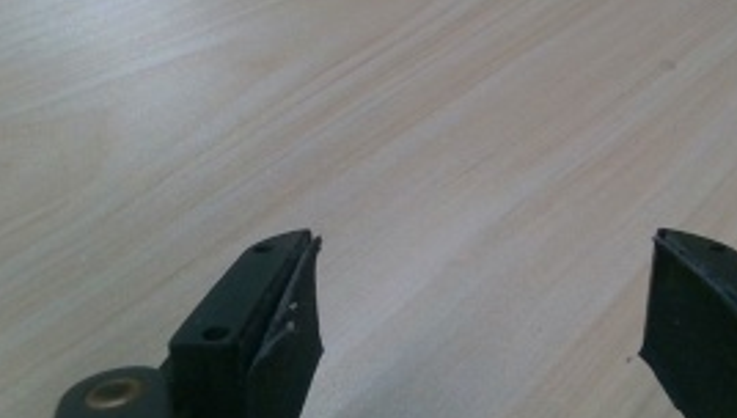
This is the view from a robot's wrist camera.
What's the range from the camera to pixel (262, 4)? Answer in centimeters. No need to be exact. around 23 centimeters
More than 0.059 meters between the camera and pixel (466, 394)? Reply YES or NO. YES
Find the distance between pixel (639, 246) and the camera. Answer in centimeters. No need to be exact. around 17 centimeters
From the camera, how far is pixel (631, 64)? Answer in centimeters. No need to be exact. around 22 centimeters
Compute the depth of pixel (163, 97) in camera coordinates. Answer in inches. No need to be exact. around 8 inches
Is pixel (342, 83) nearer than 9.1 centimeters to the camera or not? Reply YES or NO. NO
